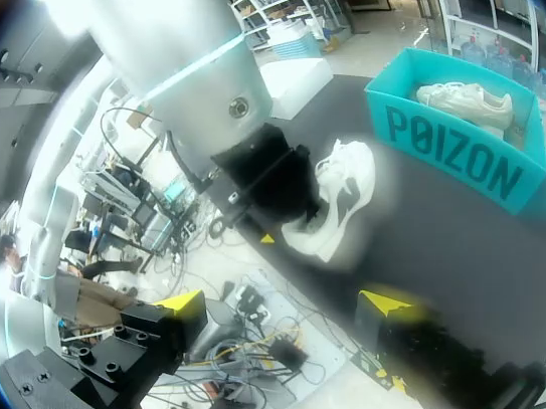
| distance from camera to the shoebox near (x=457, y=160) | 0.294 m. |
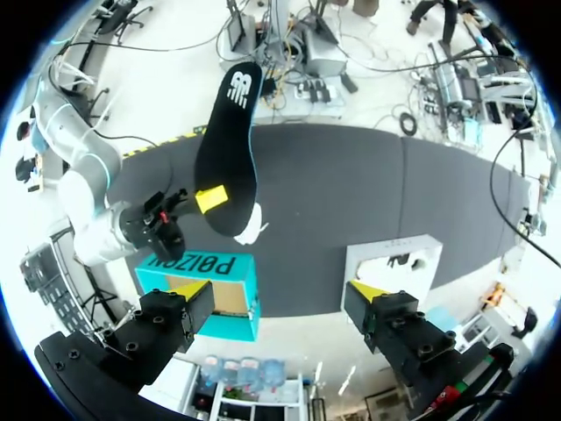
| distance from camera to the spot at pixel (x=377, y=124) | 1.161 m. |
